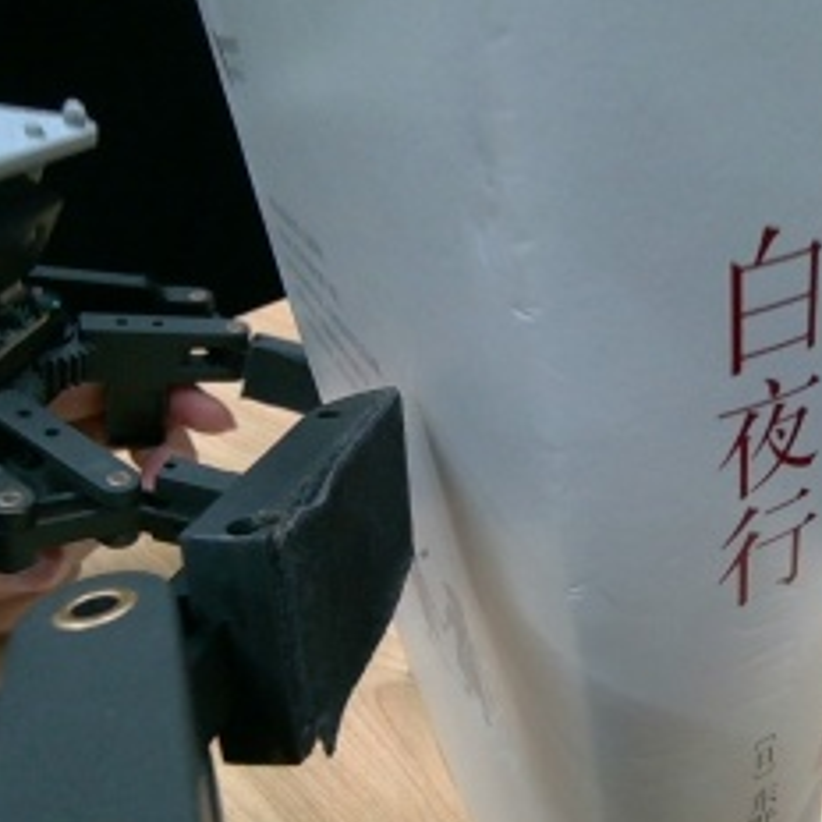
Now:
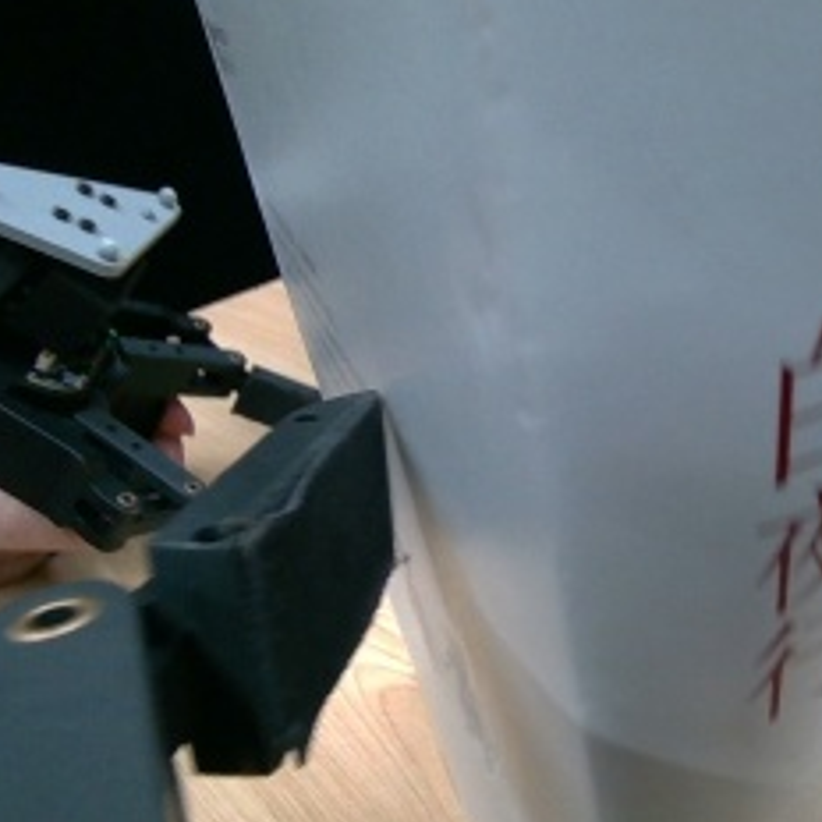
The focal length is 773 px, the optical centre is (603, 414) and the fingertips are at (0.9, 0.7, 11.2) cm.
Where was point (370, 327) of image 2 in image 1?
[379, 289]
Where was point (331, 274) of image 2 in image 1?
[336, 248]
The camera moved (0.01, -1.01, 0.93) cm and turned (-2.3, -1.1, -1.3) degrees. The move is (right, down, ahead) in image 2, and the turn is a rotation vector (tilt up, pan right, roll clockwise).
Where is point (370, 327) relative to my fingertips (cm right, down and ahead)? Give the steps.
Match in image 1: (379, 289)
Lens distortion: small
Corrected for the turn = (379, 289) rotated by (2.3, 1.1, 1.3) degrees = (397, 253)
Parallax in y = 253 − 327 = -74 px
Pixels from centre = 253 − 414 = -161 px
Depth = (focal length × move down − pixels from centre × move ahead) / parallax = (773 × (-1.01) − (-161) × 0.93) / (-74) = (-780.73 − (-149.73)) / (-74) = -631 / (-74) = 8.5 cm
Right of the camera = (x − centre x) × depth / focal length = (370 − 603) × 8.5 / 773 = -2.6 cm
Down from the camera = (y − centre y) × depth / focal length = (327 − 414) × 8.5 / 773 = -1.0 cm
Offset = (right, down, depth) − fingertips = (-2.6, -1.0, 8.5) − (0.9, 0.7, 11.2) = (-3.5, -1.7, -2.7) cm
Is that point where the fingertips would close? no
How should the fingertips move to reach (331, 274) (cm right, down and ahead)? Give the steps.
Match in image 1: (336, 248)
Lens distortion: small
Corrected for the turn = (336, 248) rotated by (2.3, 1.1, 1.3) degrees = (354, 211)
Parallax in y = 211 − 274 = -63 px
Pixels from centre = 211 − 414 = -203 px
Depth = (focal length × move down − pixels from centre × move ahead) / parallax = (773 × (-1.01) − (-203) × 0.93) / (-63) = (-780.73 − (-188.79)) / (-63) = -591.94 / (-63) = 9.4 cm
Right of the camera = (x − centre x) × depth / focal length = (331 − 603) × 9.4 / 773 = -3.3 cm
Down from the camera = (y − centre y) × depth / focal length = (274 − 414) × 9.4 / 773 = -1.7 cm
Offset = (right, down, depth) − fingertips = (-3.3, -1.7, 9.4) − (0.9, 0.7, 11.2) = (-4.2, -2.4, -1.8) cm
Is that point where the fingertips would close? no
